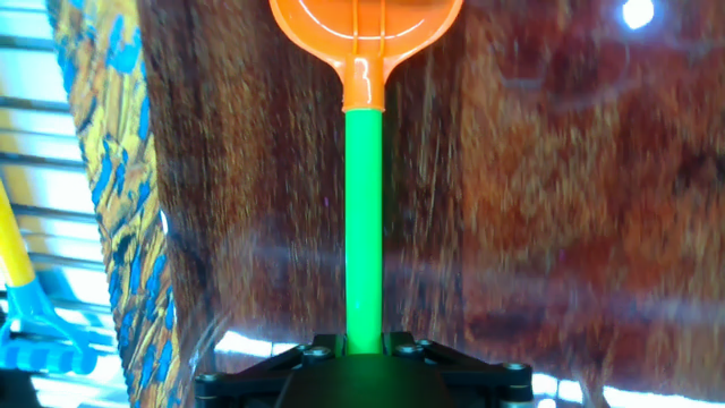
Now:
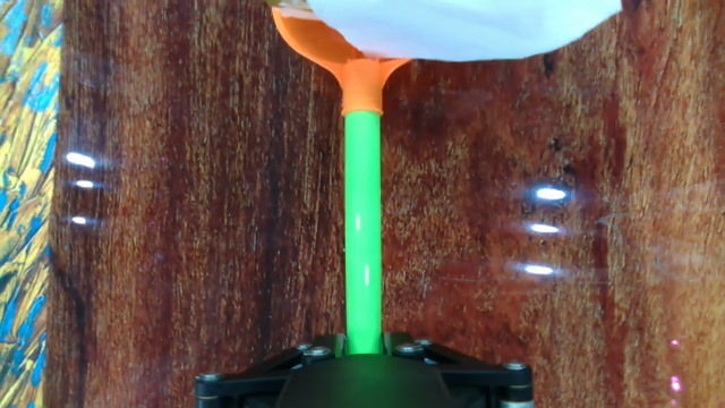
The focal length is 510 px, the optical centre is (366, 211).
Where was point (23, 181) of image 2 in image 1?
[124, 148]
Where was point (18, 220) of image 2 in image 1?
[127, 186]
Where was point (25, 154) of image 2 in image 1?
[120, 120]
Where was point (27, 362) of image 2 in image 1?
[159, 309]
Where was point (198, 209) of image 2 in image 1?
[308, 180]
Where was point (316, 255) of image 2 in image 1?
[434, 229]
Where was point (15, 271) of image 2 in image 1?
[133, 234]
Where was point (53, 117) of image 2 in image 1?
[142, 79]
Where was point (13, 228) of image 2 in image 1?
[123, 193]
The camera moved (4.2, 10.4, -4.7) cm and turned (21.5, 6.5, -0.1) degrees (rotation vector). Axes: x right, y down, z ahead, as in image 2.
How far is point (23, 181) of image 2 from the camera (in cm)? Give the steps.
Same point in image 1: (124, 148)
Lens distortion: small
Without the rotation = (124, 148) rotated by (-21.5, -6.5, 0.1) degrees = (41, 344)
Parallax in y = 344 - 181 = 163 px
Pixels from centre = 344 - 211 = 133 px
Depth = (focal length * move down - pixels from centre * move ahead) / parallax = (510 * 10.4 - 133 * (-4.7)) / 163 = (5304 - (-625.1)) / 163 = 5929.1 / 163 = 36.4 cm
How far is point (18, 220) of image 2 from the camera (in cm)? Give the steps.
Same point in image 1: (127, 186)
Lens distortion: small
Without the rotation = (127, 186) rotated by (-21.5, -6.5, 0.1) degrees = (35, 388)
Parallax in y = 388 - 220 = 168 px
Pixels from centre = 388 - 211 = 177 px
Depth = (focal length * move down - pixels from centre * move ahead) / parallax = (510 * 10.4 - 177 * (-4.7)) / 168 = (5304 - (-831.9)) / 168 = 6135.9 / 168 = 36.5 cm
